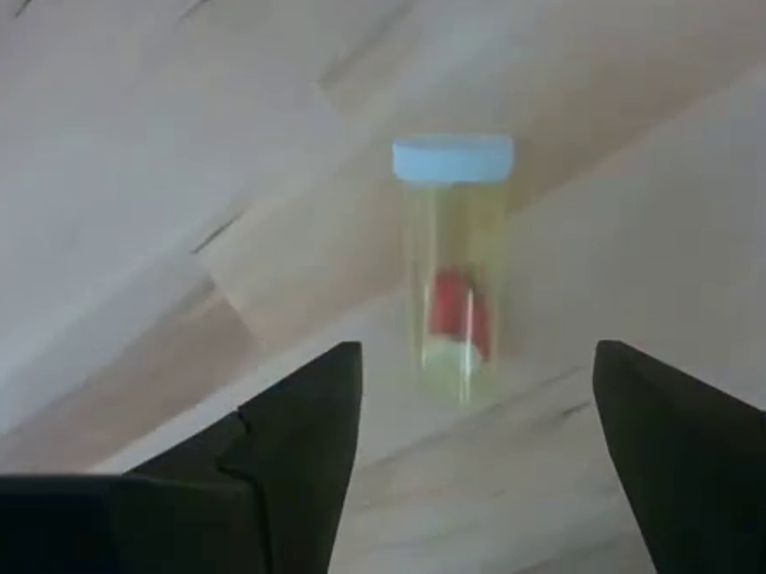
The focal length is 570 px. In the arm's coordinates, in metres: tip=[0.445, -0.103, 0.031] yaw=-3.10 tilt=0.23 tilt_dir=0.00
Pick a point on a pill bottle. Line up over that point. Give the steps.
Pill bottle: pixel (456, 271)
Where the gripper would land: (502, 286)
Error right in the image: about -0.012 m
Error up in the image: about 0.003 m
Image right, in the arm's axes = (cos(yaw), sin(yaw)) = (cos(-3.10), sin(-3.10)) = (-0.999, -0.042)
Image up, in the arm's axes = (-sin(yaw), cos(yaw)) = (0.042, -0.999)
Move = error right * image right + error up * image up = -0.012 * (-0.999, -0.042) + 0.003 * (0.042, -0.999) = (0.012, -0.002) m
Target = tip + move = (0.445, -0.103) + (0.012, -0.002) = (0.457, -0.105) m
Distance to move = sqrt(0.012^2 + (-0.002)^2) = 0.012 m
Lined up already (within 0.02 m)? 0.012 < 0.02, so yes
